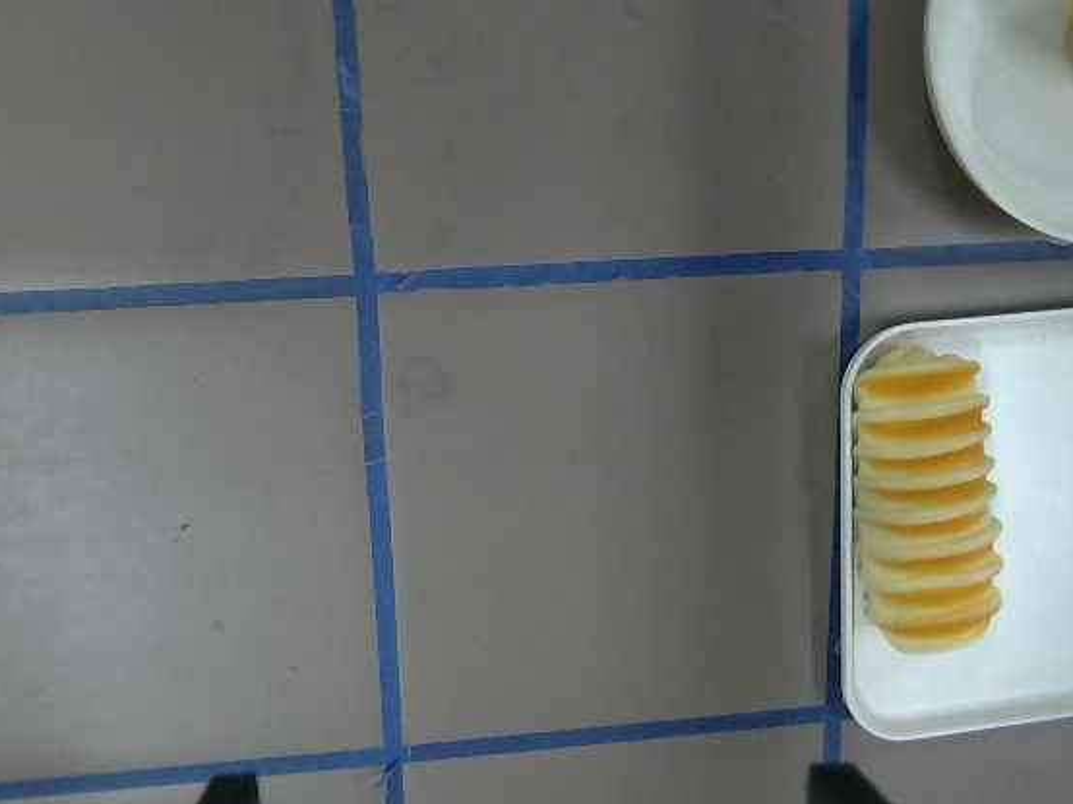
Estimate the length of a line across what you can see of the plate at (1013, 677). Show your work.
Physical size ≈ 22.2 cm
Edges: (958, 320), (958, 731)
Size in pixels = 731 − 320 = 411 px
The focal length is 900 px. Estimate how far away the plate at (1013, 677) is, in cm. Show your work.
Depth = focal length × physical size / size in pixels = 900 × 22.2 / 411 = 48.6 cm
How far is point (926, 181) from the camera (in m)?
0.436
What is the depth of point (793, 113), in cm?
42.4
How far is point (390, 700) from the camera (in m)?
0.462
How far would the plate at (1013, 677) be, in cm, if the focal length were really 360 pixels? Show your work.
Depth = focal length × physical size / size in pixels = 360 × 22.2 / 411 = 19.4 cm
